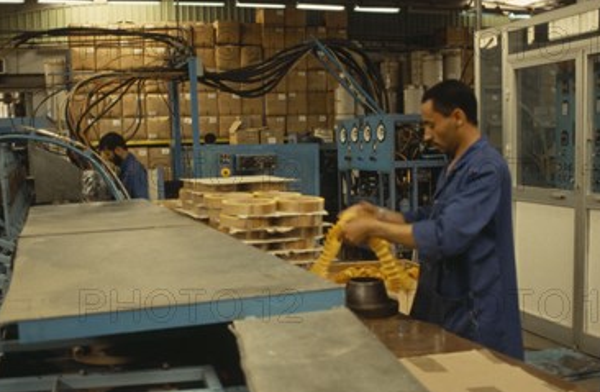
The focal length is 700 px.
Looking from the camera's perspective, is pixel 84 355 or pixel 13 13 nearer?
pixel 84 355

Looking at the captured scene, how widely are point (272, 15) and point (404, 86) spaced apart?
9.52 feet

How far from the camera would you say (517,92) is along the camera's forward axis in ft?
18.7

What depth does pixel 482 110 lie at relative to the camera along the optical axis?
19.9 ft

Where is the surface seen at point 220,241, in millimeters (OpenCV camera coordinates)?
(-296, 170, 2590)

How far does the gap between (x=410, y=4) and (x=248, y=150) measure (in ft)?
27.4

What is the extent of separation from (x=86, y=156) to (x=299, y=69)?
7058mm

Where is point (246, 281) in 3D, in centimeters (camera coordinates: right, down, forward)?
(-14, 23, 187)

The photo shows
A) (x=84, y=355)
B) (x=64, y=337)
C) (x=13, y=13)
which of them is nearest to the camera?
(x=64, y=337)

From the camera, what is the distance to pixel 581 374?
457cm

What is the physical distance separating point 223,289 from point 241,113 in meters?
9.65

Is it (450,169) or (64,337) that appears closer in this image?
(64,337)

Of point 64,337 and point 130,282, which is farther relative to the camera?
point 130,282

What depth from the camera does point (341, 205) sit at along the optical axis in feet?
27.9

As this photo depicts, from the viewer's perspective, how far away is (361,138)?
7499 mm

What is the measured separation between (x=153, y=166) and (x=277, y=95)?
232 cm

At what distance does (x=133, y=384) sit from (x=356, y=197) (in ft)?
20.9

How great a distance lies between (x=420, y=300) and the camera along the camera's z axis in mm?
2655

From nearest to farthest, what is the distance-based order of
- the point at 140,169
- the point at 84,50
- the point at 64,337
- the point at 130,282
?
the point at 64,337, the point at 130,282, the point at 140,169, the point at 84,50

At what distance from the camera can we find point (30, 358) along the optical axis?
254cm

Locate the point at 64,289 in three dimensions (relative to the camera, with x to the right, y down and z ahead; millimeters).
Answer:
(-630, 250, 1833)

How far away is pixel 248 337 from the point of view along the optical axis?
1556 millimetres

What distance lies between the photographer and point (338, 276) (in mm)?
2737
